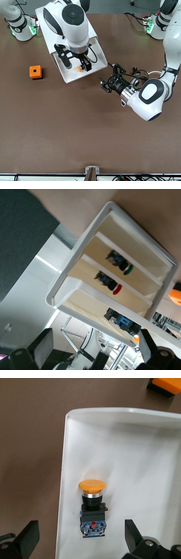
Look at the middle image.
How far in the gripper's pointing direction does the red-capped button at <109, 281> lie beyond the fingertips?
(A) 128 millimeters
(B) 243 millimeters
(B)
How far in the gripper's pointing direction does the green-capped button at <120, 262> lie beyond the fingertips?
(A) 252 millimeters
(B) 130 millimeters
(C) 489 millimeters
(A)
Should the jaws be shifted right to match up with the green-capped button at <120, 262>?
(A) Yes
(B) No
(A)
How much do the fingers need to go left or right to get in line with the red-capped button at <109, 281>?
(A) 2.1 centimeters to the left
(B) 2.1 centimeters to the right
(B)
